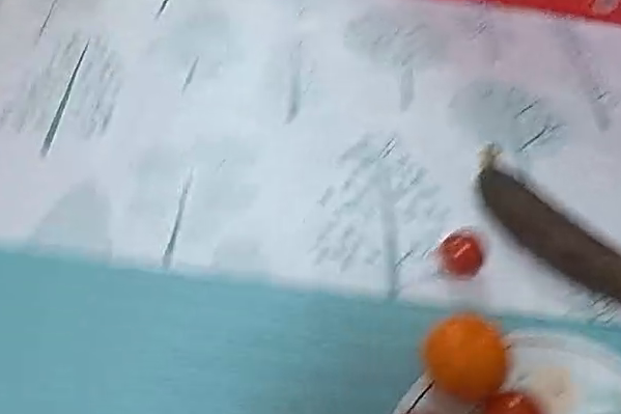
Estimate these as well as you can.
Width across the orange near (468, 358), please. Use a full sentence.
Side to side, the width of the orange near (468, 358) is about 41mm.
